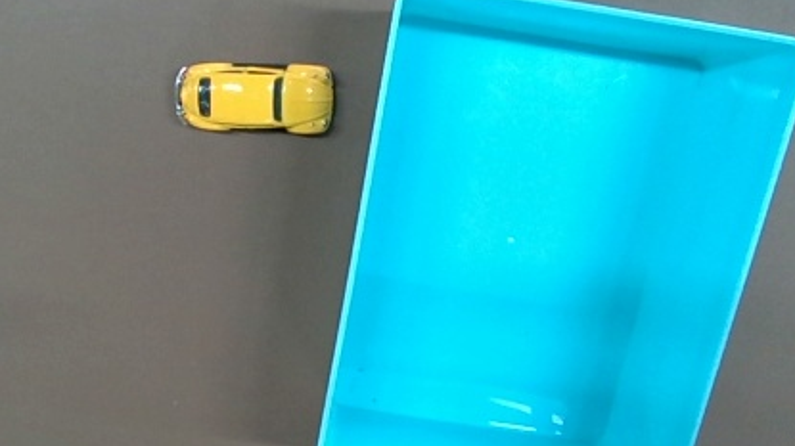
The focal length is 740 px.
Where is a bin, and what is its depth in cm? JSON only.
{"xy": [520, 236], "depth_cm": 55.7}
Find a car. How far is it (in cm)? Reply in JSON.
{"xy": [253, 98], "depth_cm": 51.0}
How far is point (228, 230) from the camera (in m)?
0.562
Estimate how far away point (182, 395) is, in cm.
59.2
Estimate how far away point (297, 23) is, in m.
0.529
